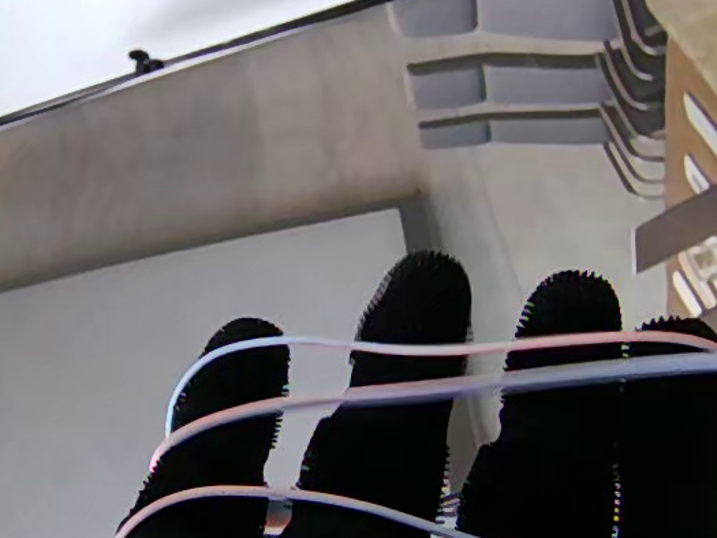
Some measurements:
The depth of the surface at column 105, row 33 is 159.8 centimeters.
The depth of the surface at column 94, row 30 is 159.6 centimeters.
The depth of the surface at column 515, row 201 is 74.4 centimeters.
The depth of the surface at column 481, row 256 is 70.0 centimeters.
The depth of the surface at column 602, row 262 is 65.9 centimeters.
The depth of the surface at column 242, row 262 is 75.4 centimeters.
